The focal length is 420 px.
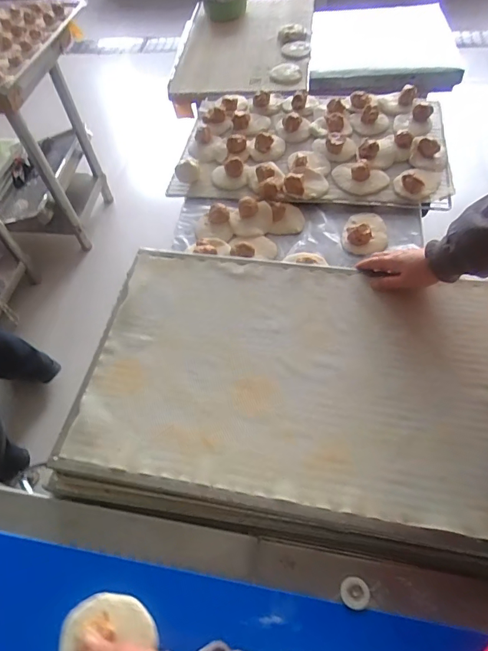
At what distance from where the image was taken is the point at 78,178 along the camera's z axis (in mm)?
1961

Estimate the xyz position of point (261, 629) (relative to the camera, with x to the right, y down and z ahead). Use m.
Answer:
(0.020, 0.331, 0.460)

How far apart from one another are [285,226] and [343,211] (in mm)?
128

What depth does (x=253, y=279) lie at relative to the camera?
2.333 feet

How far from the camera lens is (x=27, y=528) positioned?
53.4 cm

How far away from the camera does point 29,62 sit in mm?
1335

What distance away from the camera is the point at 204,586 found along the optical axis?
496mm

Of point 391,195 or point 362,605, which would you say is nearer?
point 362,605

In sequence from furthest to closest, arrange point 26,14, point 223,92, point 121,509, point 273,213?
point 26,14 → point 223,92 → point 273,213 → point 121,509

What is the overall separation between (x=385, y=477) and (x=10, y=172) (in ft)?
6.96

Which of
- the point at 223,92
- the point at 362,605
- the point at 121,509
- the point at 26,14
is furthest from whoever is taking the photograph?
the point at 26,14

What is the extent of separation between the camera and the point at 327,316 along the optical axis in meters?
0.66

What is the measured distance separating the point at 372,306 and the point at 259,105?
2.245ft

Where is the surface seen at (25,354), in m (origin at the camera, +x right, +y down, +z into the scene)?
(-0.719, 0.094, 1.389)

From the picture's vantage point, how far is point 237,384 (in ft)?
2.01

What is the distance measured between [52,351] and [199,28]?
1.48 meters

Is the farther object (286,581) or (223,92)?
(223,92)

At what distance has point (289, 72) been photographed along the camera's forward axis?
113.2cm

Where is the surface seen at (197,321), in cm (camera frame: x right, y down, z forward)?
(-7.5, -0.7, 67.8)

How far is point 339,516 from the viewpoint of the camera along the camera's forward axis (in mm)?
506

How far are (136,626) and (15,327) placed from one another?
1.67 metres

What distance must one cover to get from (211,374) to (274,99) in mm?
800

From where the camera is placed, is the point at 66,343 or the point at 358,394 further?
the point at 66,343
